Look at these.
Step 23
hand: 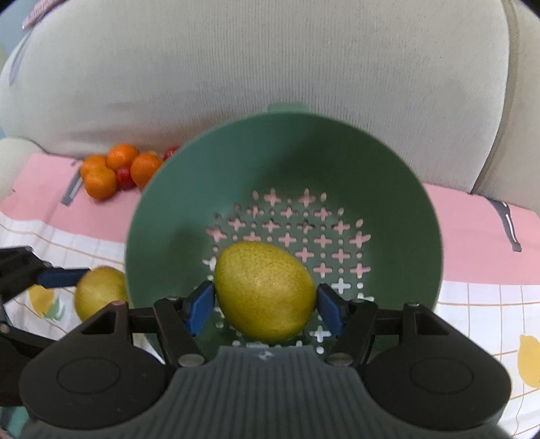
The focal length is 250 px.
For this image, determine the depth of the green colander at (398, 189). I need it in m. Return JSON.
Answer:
{"result_m": 0.156}
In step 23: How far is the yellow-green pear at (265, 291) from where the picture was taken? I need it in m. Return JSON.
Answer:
{"result_m": 0.111}
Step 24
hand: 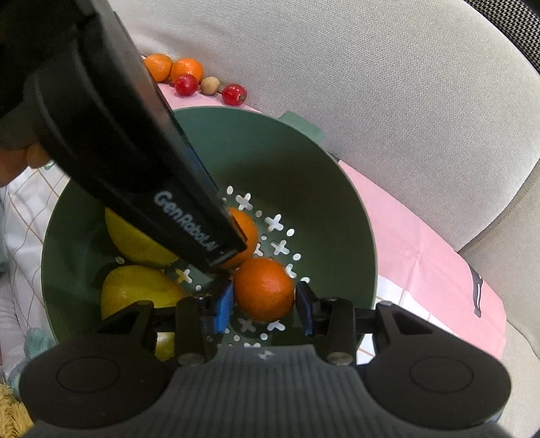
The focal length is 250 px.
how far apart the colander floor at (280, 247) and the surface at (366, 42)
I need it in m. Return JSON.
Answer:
{"result_m": 0.230}
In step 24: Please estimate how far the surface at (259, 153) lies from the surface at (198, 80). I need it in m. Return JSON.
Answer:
{"result_m": 0.196}
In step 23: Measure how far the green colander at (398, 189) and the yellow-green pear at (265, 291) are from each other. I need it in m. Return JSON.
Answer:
{"result_m": 0.115}
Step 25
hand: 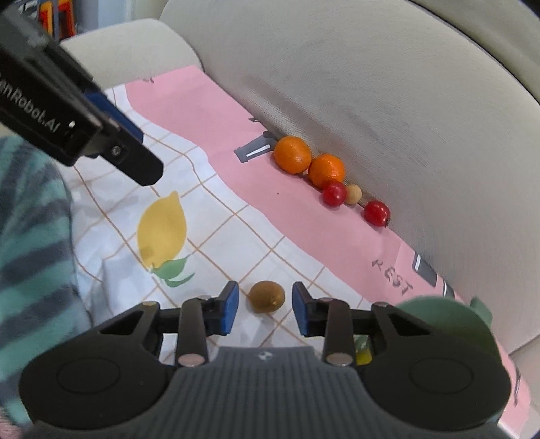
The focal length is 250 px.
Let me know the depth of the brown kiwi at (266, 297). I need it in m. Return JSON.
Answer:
{"result_m": 0.193}
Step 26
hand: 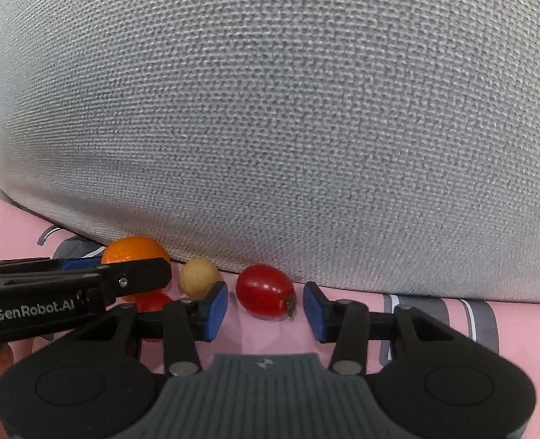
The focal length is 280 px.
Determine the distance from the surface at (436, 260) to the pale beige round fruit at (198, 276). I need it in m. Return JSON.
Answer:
{"result_m": 0.139}
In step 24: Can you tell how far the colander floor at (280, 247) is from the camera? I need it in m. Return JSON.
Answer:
{"result_m": 0.196}
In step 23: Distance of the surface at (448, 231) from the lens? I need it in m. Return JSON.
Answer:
{"result_m": 0.183}
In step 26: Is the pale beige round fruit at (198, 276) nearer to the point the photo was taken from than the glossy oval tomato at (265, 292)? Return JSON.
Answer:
{"result": false}
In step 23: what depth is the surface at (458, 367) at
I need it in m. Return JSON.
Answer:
{"result_m": 0.044}
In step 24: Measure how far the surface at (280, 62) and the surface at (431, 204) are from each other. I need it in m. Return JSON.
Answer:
{"result_m": 0.244}
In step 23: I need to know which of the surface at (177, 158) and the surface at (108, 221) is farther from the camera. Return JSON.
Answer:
{"result": "surface at (108, 221)"}
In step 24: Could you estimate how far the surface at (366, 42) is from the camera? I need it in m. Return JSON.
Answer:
{"result_m": 0.196}
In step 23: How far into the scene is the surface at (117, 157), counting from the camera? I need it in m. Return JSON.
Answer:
{"result_m": 0.240}
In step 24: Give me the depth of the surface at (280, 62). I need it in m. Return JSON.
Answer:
{"result_m": 0.244}
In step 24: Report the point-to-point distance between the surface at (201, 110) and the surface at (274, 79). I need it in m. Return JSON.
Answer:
{"result_m": 0.157}
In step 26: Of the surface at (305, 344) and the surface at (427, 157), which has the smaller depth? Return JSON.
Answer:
{"result": "surface at (427, 157)"}
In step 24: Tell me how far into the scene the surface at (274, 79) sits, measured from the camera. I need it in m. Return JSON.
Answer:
{"result_m": 0.259}
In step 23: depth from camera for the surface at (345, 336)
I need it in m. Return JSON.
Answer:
{"result_m": 0.069}
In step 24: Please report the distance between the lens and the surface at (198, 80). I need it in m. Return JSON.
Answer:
{"result_m": 0.277}
